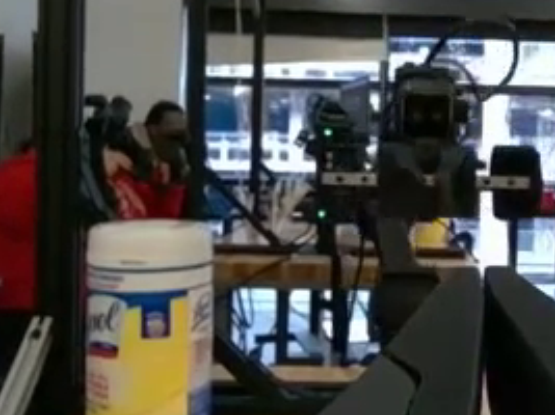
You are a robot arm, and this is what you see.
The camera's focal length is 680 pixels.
As for the point at (142,378) and the point at (75,69), the farther away is the point at (75,69).
Going straight from the point at (416,210) to the point at (80,46) covers forty-one centimetres.
Looking through the camera, the point at (416,210) is about fifty-one centimetres away.
Of the point at (80,46) and the point at (327,25), the one in front from the camera's view is the point at (80,46).
